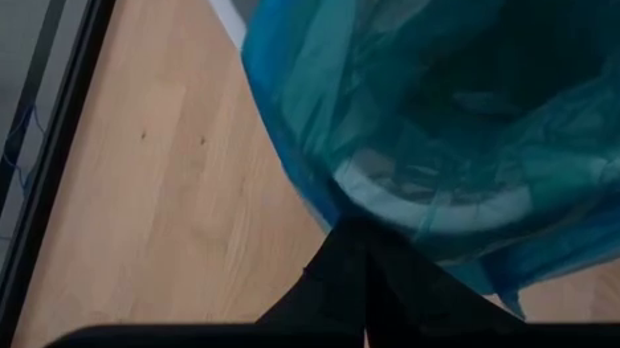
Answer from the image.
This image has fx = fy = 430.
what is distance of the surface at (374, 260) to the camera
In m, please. Approximately 0.083 m.
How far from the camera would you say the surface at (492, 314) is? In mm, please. Approximately 61 mm.
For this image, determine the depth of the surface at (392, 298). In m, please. Approximately 0.072 m.
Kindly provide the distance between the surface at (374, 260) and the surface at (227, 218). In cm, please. Approximately 33.7 cm.
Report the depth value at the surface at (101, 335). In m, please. Approximately 0.036 m.
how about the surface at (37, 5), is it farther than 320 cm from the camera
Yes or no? No.
